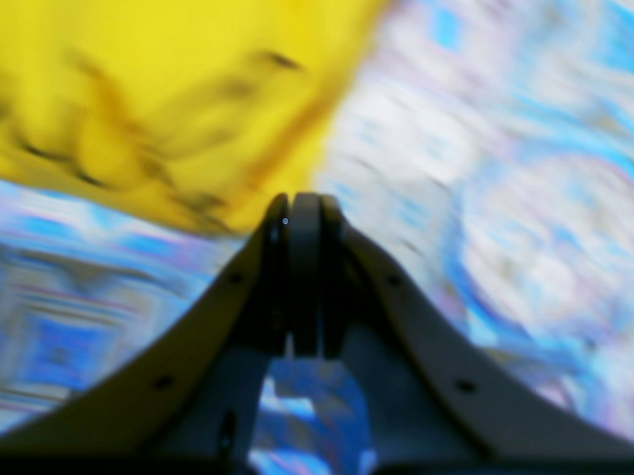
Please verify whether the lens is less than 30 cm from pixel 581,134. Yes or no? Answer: Yes.
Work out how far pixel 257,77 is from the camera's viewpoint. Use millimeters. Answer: Around 154 mm.
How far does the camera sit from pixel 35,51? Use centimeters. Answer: It's 14.9 cm away.
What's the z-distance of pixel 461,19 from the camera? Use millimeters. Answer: I'd estimate 156 mm.
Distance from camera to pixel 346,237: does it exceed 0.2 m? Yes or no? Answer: No.
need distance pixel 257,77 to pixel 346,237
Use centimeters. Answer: It comes to 9.1 cm.
